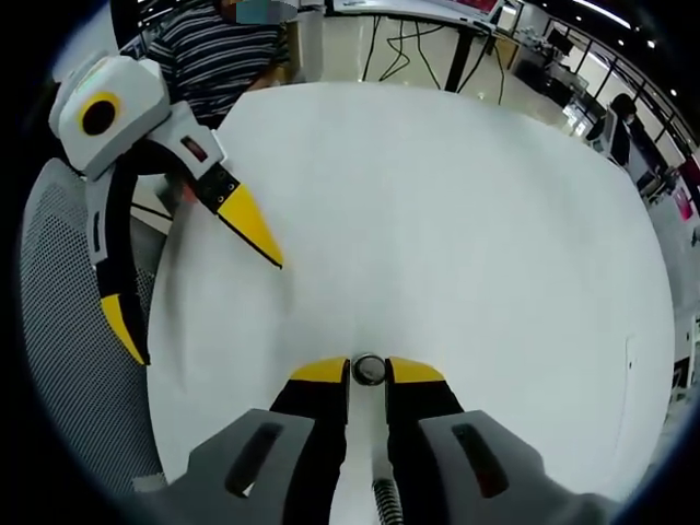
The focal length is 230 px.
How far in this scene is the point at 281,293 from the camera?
16.2 cm

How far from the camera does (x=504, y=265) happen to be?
0.583 feet

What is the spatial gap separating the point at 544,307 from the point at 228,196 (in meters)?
0.26

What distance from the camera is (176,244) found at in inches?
6.88

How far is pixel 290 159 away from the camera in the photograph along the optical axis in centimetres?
21.8

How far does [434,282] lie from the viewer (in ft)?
0.56

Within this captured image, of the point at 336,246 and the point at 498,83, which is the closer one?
the point at 336,246

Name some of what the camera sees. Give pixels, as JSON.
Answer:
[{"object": "spring", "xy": [383, 498]}]

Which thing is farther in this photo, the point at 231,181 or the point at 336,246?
the point at 336,246

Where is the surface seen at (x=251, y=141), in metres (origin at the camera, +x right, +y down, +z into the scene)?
(-0.129, -0.141, 0.231)

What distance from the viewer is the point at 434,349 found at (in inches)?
5.86

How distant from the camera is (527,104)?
6.032ft

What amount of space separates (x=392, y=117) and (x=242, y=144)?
0.19 meters

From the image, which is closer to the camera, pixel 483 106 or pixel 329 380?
pixel 329 380

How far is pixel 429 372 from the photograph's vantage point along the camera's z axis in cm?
8.8

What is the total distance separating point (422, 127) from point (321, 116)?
129 millimetres

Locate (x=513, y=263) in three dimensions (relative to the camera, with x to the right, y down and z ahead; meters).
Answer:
(0.142, 0.004, 0.179)

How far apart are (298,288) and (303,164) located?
12.6cm
